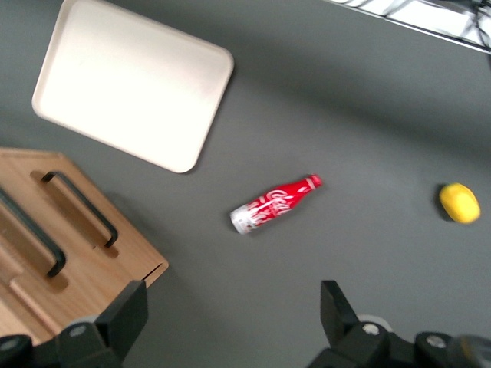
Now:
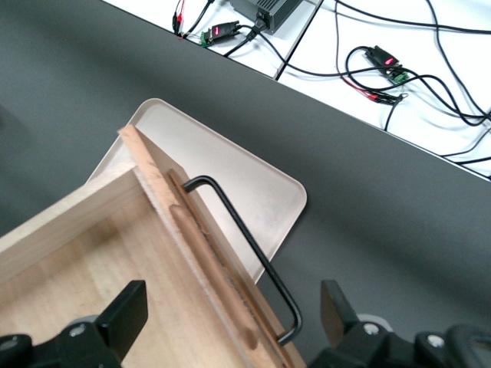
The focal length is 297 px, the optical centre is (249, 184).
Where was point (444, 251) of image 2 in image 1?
[349, 84]
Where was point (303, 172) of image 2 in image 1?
[226, 41]
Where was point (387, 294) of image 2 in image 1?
[308, 128]
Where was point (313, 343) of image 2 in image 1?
[258, 178]
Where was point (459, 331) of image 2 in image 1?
on the gripper
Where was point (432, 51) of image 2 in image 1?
out of view
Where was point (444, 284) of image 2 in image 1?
[351, 110]
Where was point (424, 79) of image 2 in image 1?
out of view
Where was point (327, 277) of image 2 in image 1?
[260, 125]
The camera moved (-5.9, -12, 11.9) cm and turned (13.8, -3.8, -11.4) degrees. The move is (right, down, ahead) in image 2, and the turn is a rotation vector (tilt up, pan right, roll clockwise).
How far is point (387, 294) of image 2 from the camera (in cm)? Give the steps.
Same point in image 1: (308, 128)
Lens distortion: small
Corrected for the turn = (308, 128) rotated by (-13.8, 3.8, 11.4) degrees = (331, 214)
Disparity in y = 214 - 294 = -80 px
Pixels from centre = 214 - 184 = 30 px
Depth = (focal length * move down - pixels from centre * move ahead) / disparity = (297 * (-12) - 30 * 11.9) / (-80) = (-3564 - 357) / (-80) = -3921 / (-80) = 49.0 cm
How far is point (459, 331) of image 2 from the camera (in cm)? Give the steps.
Same point in image 1: it moves with the camera, so can't triangulate
Depth by eye: about 9.1 cm
